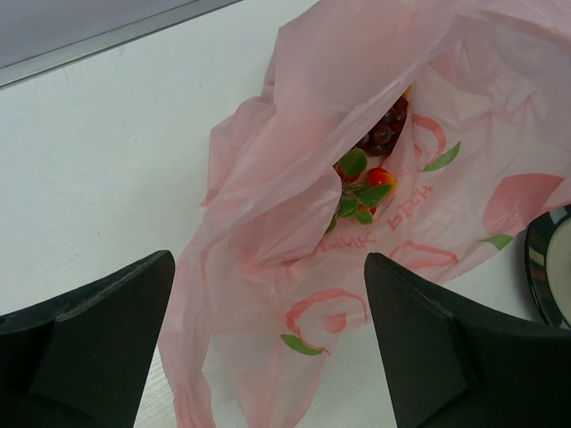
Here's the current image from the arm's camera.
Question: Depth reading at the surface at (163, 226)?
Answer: 33.6 cm

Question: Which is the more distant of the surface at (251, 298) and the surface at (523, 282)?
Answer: the surface at (523, 282)

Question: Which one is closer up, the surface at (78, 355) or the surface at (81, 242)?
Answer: the surface at (78, 355)

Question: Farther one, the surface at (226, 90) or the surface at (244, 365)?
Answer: the surface at (226, 90)

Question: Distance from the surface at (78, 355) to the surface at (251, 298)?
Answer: 22.9 cm

